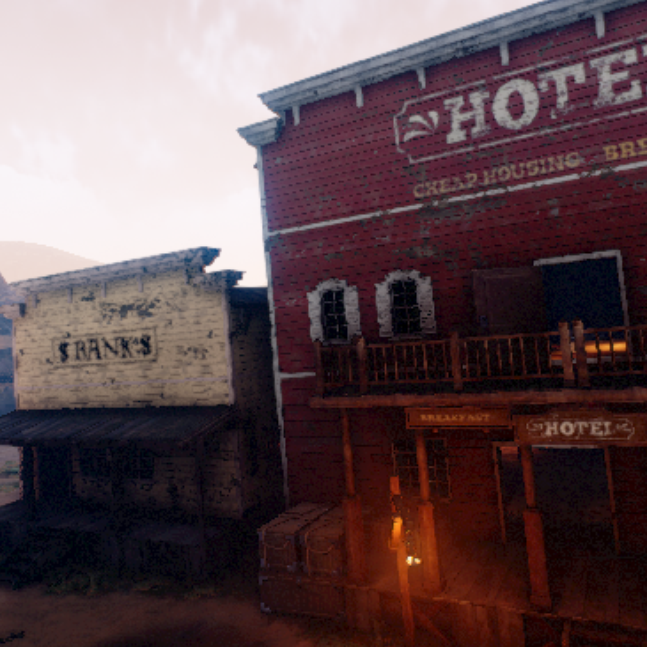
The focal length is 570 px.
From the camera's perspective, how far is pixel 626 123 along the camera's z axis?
1168 centimetres

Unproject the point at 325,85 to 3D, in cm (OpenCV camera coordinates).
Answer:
(6, -635, 1480)

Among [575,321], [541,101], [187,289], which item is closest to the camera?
[575,321]

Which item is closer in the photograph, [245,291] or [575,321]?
[575,321]

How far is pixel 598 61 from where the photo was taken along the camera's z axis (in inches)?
468

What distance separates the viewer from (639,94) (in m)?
11.6

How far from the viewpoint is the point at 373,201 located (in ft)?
47.5

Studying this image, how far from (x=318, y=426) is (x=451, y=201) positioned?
6.83 m

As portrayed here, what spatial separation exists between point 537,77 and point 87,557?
1752cm

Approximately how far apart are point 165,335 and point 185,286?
1.74 m

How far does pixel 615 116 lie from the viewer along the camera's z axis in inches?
463

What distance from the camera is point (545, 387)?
31.5ft

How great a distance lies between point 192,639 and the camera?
40.2 ft

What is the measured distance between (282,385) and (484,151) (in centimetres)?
809

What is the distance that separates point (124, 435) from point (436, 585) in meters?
9.19

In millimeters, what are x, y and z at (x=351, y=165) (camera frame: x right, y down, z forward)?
(756, -4181, 14729)

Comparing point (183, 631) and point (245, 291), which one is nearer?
point (183, 631)

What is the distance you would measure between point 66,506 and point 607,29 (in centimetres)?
2089

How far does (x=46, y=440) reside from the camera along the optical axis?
685 inches

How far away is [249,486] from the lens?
55.6 feet

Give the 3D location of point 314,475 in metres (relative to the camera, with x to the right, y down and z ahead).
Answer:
(-0.23, 4.07, 15.53)

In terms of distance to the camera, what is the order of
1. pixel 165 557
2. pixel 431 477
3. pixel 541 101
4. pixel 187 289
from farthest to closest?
pixel 431 477 → pixel 187 289 → pixel 165 557 → pixel 541 101

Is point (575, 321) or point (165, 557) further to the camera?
point (165, 557)
